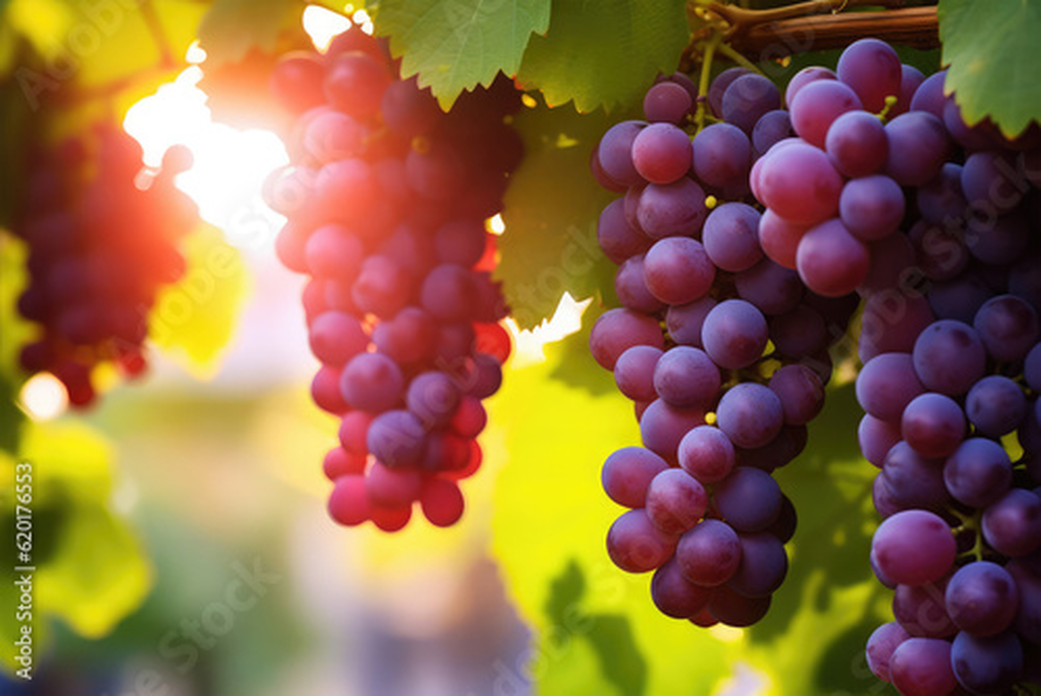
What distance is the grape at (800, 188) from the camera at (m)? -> around 0.384 m
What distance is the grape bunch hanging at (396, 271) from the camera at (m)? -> around 0.522 m
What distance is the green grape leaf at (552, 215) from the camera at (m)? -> around 0.516 m
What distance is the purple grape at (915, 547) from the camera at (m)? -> around 0.382 m
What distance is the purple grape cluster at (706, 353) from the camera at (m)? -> around 0.431 m
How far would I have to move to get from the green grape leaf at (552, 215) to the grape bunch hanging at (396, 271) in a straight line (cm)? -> around 5.2 cm
